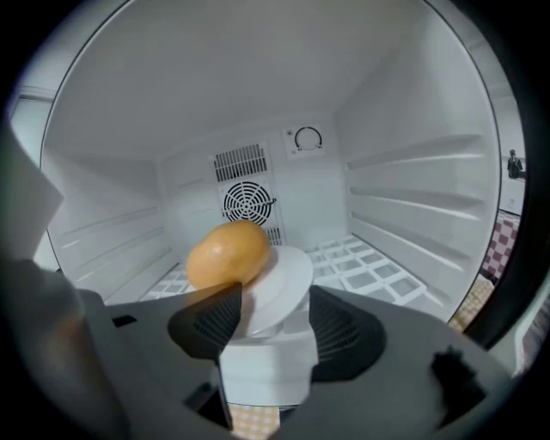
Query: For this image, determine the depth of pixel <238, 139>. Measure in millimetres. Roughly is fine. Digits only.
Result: 192
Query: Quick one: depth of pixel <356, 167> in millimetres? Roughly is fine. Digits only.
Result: 167
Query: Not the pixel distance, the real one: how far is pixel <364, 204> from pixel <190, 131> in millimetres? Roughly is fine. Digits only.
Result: 277
